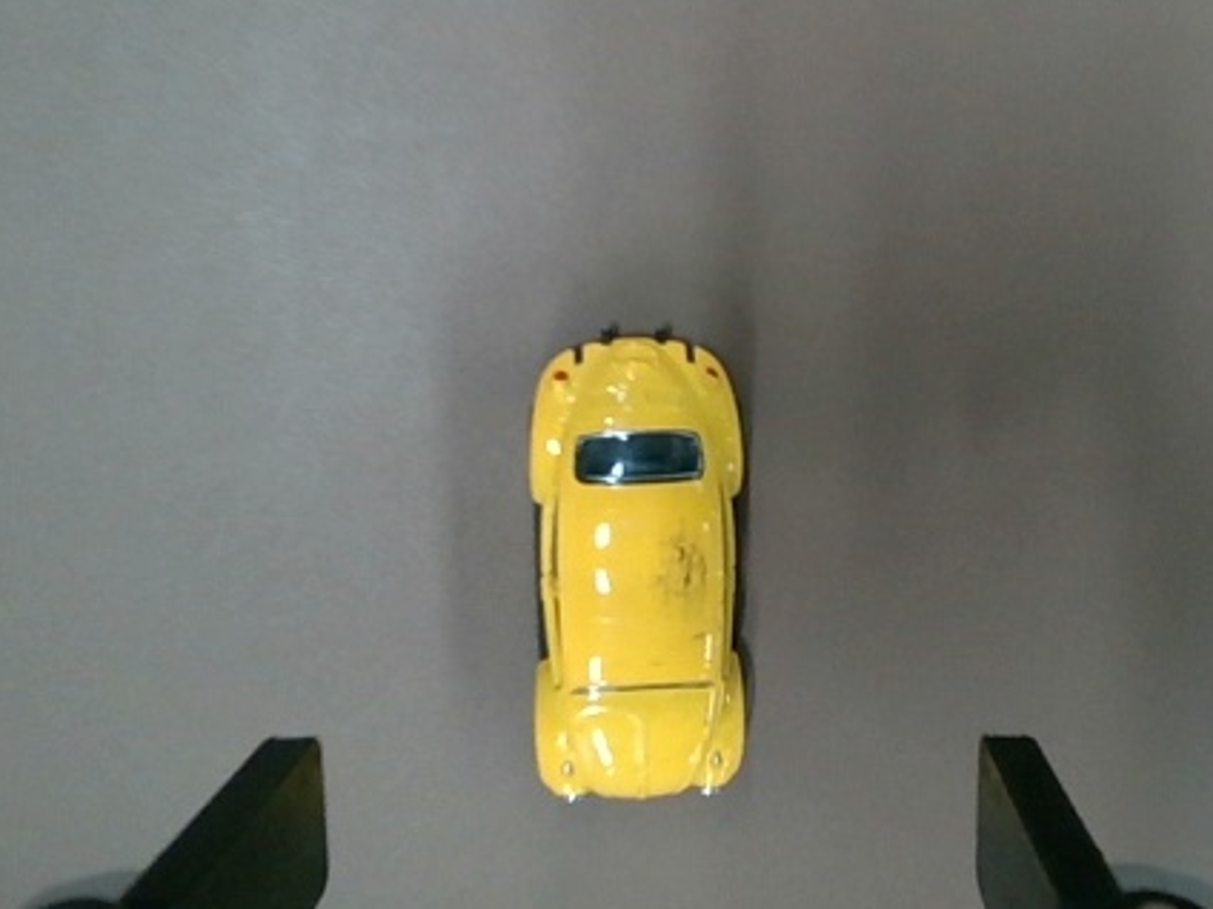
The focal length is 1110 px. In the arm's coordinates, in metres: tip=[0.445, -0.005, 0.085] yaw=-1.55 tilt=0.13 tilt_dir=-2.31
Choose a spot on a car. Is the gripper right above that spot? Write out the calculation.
Car: at (636, 567)
Where the gripper would land: (644, 594)
Offset right in the image ≈ -0.001 m
Offset up in the image ≈ 0.006 m
Image right, in the arm's axes = (cos(yaw), sin(yaw)) = (cos(-1.55), sin(-1.55)) = (0.021, -1.000)
Image up, in the arm's axes = (-sin(yaw), cos(yaw)) = (1.000, 0.021)
Move = offset right × image right + offset up × image up = -0.001 × (0.021, -1.000) + 0.006 × (1.000, 0.021) = (0.006, 0.001) m
Target = tip + move = (0.445, -0.005) + (0.006, 0.001) = (0.451, -0.004) m
Distance to move = √(0.006² + 0.001²) = 0.006 m
Lined up (within 0.02 m)? 0.006 < 0.02, so yes
